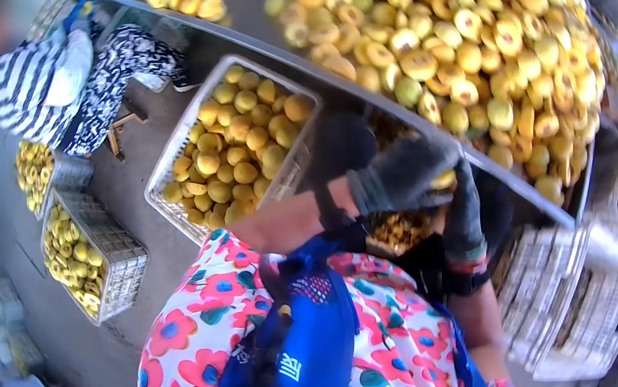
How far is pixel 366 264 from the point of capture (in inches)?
17.33

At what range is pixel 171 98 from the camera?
40.61 inches

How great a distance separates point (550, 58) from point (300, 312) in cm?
68.4

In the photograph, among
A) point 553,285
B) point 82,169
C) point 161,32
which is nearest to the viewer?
point 553,285

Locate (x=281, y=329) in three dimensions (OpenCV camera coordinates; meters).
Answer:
(-0.022, 0.105, 0.190)

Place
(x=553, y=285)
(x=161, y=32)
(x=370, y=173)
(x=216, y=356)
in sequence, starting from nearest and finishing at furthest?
(x=216, y=356), (x=370, y=173), (x=553, y=285), (x=161, y=32)

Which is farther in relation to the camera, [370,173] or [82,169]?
[82,169]

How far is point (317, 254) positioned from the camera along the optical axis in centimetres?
40.2

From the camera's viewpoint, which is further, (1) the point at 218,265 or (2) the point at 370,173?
(2) the point at 370,173

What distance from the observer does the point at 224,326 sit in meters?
0.201

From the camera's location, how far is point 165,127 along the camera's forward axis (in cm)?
105.6

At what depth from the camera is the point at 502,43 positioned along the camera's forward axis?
405mm

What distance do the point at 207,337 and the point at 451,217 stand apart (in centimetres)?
33.4

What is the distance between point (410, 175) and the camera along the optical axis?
311 millimetres

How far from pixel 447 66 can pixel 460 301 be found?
0.472 meters

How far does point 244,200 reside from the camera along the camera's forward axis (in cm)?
77.7

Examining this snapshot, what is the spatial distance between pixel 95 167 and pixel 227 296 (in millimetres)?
1315

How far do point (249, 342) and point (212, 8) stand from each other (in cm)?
70.0

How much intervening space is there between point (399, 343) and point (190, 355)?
202 mm

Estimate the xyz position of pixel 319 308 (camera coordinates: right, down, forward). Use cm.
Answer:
(1.0, 12.1, 26.6)

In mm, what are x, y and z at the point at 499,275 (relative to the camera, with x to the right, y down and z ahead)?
(538, 255, 614)

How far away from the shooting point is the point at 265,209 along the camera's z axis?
0.358 metres

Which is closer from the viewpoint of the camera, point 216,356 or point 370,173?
point 216,356
